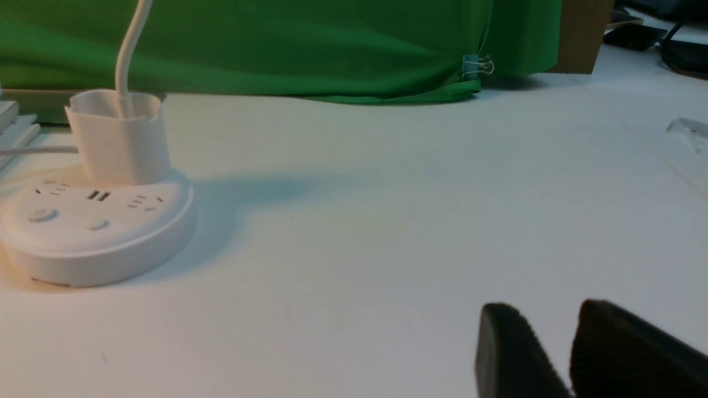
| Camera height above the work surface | 0.24m |
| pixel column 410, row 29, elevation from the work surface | 0.09m |
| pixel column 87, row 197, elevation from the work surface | 0.03m |
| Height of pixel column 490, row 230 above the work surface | 0.00m |
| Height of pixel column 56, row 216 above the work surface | 0.03m |
